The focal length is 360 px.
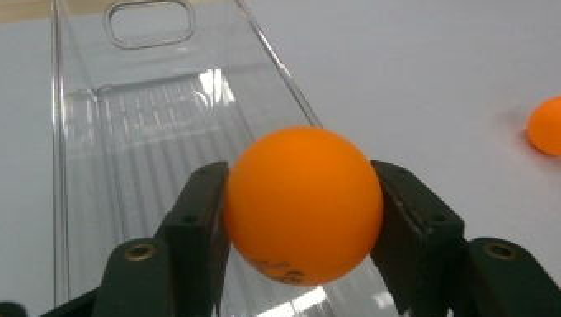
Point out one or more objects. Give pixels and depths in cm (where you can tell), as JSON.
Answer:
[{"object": "held orange ping-pong-style ball", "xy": [304, 203], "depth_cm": 6.9}, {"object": "clear rectangular plastic bin", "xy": [162, 86]}]

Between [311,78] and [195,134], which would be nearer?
[195,134]

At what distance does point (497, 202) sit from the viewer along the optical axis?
22.5 cm

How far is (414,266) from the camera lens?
0.228ft

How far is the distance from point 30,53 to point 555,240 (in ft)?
1.26

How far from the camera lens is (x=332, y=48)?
0.32 m

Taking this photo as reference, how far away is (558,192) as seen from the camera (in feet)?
0.77

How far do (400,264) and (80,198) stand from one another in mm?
185

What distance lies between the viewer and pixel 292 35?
1.060 ft

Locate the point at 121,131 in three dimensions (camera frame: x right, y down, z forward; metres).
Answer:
(-0.105, -0.018, 0.231)

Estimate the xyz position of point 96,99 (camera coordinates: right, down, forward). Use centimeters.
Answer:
(-12.9, -4.1, 24.5)

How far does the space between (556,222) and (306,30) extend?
0.24 meters

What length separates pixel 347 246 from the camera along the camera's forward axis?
72 mm

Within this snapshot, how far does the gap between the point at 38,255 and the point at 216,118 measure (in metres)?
0.13

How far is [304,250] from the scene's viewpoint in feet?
0.23

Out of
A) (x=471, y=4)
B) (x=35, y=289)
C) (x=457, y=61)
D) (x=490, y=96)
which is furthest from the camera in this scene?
(x=471, y=4)

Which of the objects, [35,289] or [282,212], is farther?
[35,289]

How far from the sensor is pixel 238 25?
0.22 meters
